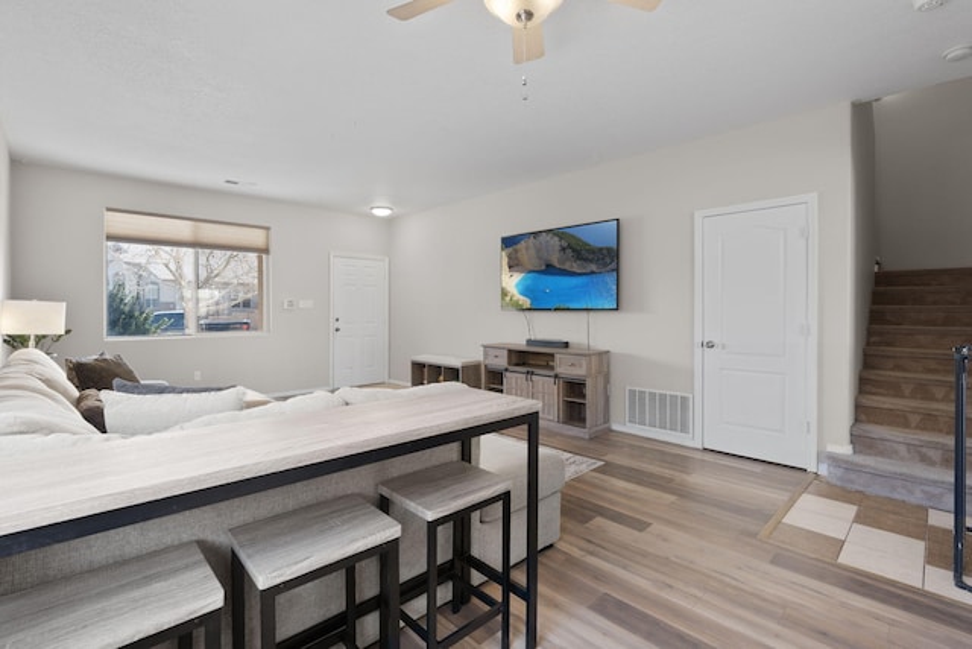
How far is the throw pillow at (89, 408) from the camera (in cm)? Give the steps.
Edges: (95, 389), (100, 432)
Real span ≈ 21.6 cm
Span in the image = √((100 − 95)² + (432 − 389)²) = 43 px
Focal length ≈ 460 px
Distance = focal length × real span / span in the image = 460 × 21.6 / 43 = 231.1 cm
